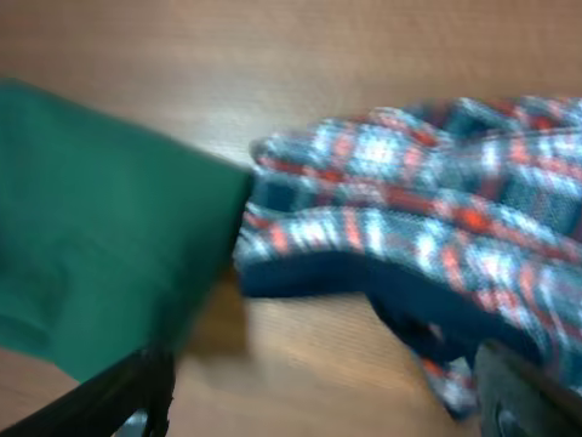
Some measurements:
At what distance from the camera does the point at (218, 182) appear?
24.2 cm.

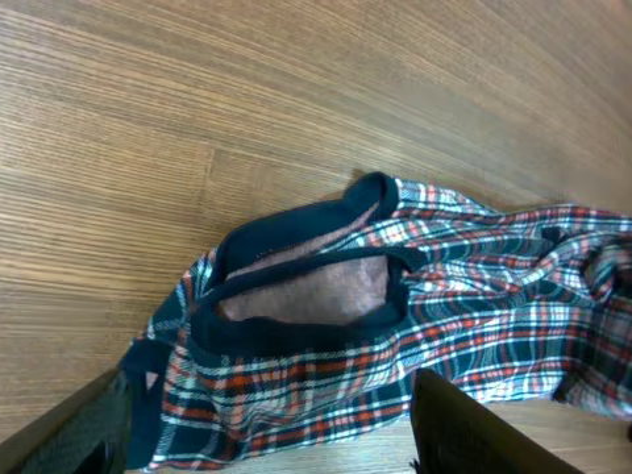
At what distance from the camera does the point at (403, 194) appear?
33.2 cm.

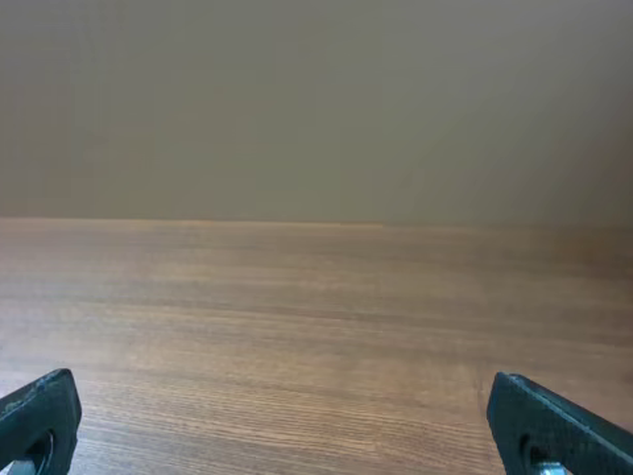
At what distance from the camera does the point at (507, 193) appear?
58.0 cm.

